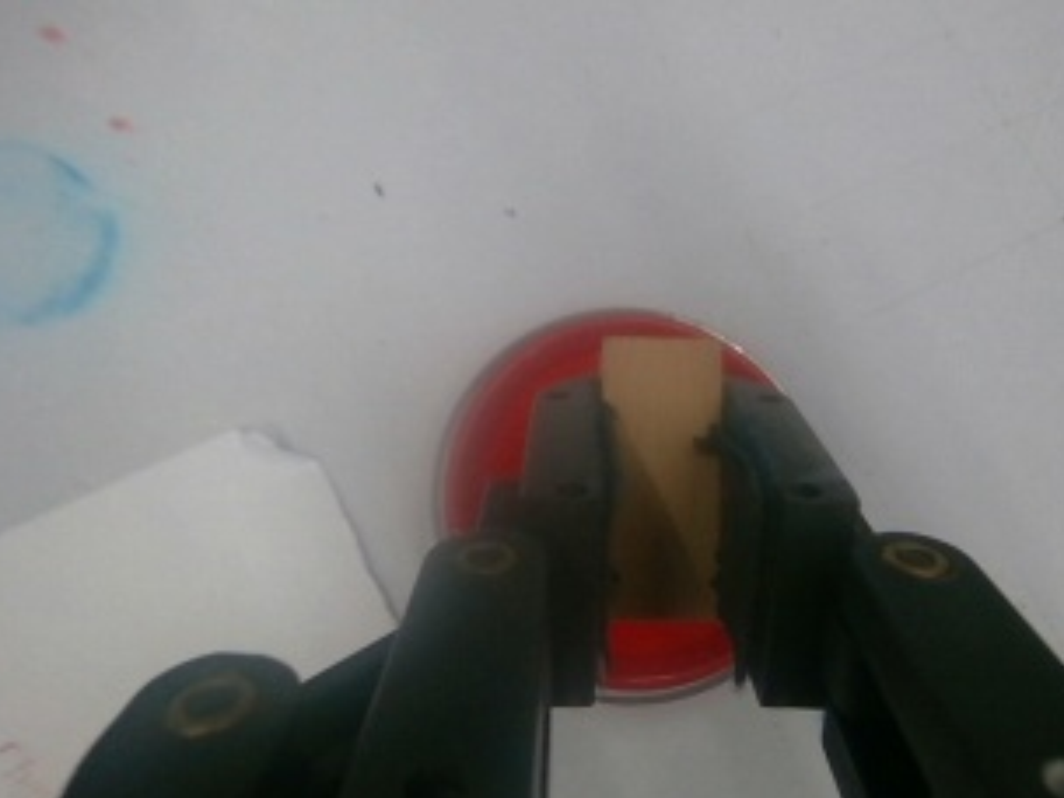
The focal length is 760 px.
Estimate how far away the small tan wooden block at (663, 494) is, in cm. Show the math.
True size ≈ 3.4 cm
Edge pixels: (663, 341), (663, 617)
Size in the image = 617 - 341 = 276 px
Depth = focal length * true size / size in the image = 760 * 3.4 / 276 = 9.4 cm
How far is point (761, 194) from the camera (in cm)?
18.9
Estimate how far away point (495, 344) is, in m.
0.172
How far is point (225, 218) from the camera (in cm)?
17.2
